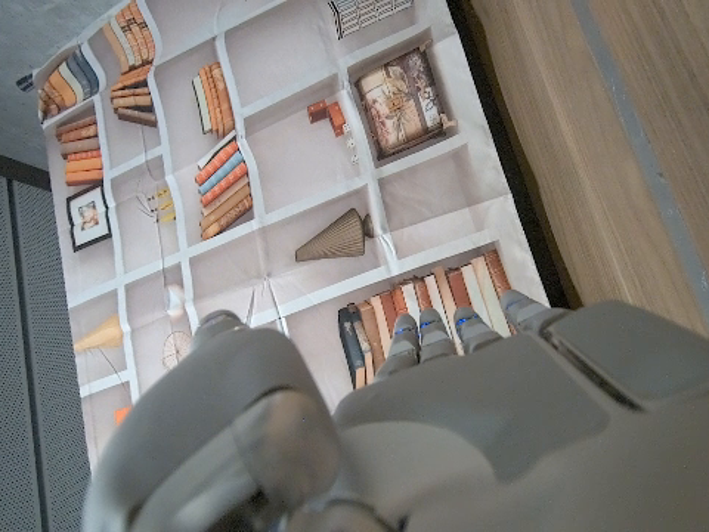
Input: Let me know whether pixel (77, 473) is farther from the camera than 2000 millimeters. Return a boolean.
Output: False
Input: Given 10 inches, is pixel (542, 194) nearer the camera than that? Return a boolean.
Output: False
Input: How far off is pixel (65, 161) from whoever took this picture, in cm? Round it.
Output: 72 centimeters
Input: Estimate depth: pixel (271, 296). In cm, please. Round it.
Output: 54 centimeters
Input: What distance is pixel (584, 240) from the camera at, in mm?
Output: 367 millimeters
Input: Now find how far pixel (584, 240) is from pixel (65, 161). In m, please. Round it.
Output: 0.94 meters
